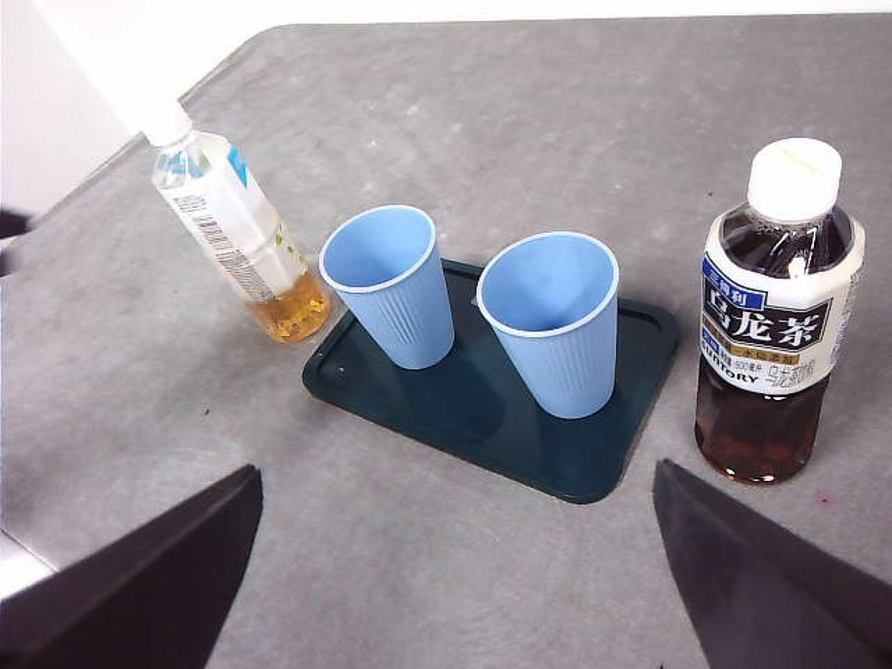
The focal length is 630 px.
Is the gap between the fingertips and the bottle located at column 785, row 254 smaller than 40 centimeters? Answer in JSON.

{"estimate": true}

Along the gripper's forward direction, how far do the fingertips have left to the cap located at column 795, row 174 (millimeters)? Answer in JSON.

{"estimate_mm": 135}

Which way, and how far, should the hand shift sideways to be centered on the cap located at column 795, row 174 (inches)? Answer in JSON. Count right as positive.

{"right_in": 4.9}

